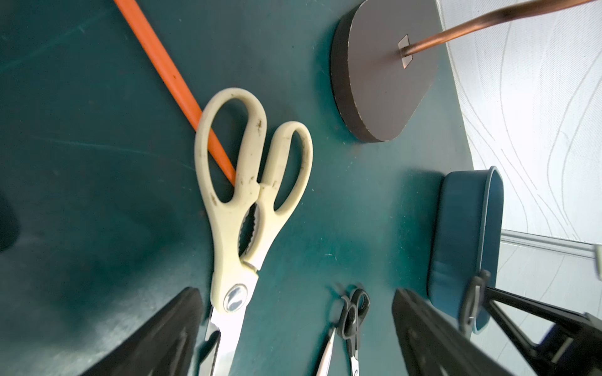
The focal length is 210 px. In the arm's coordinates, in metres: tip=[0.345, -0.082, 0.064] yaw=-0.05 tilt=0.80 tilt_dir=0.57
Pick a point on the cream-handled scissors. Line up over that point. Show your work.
Cream-handled scissors: pixel (235, 270)
Where the gripper would land: (252, 268)
Gap right in the picture ≈ -0.011 m
Gap up in the picture ≈ 0.002 m
Picture right, in the arm's axes = (cos(yaw), sin(yaw)) = (cos(-0.05), sin(-0.05)) = (0.999, -0.050)
Picture up, in the arm's axes = (-sin(yaw), cos(yaw)) = (0.050, 0.999)
Move = gap right · picture right + gap up · picture up = -0.011 · (0.999, -0.050) + 0.002 · (0.050, 0.999) = (-0.011, 0.003) m
Goal = tip + move = (0.345, -0.082) + (-0.011, 0.003) = (0.334, -0.079) m
Distance to move = √((-0.011)² + 0.003²) = 0.011 m
Lined up already (within 0.02 m)? 0.011 < 0.02, so yes
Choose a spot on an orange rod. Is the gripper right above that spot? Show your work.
Orange rod: pixel (174, 79)
Where the gripper would land: (252, 268)
Gap right in the picture ≈ -0.039 m
Gap up in the picture ≈ 0.097 m
Picture right, in the arm's axes = (cos(yaw), sin(yaw)) = (cos(-0.05), sin(-0.05)) = (0.999, -0.050)
Picture up, in the arm's axes = (-sin(yaw), cos(yaw)) = (0.050, 0.999)
Move = gap right · picture right + gap up · picture up = -0.039 · (0.999, -0.050) + 0.097 · (0.050, 0.999) = (-0.034, 0.099) m
Goal = tip + move = (0.345, -0.082) + (-0.034, 0.099) = (0.311, 0.017) m
Distance to move = √((-0.034)² + 0.099²) = 0.105 m
Lined up (within 0.02 m)? 0.105 ≥ 0.02, so no
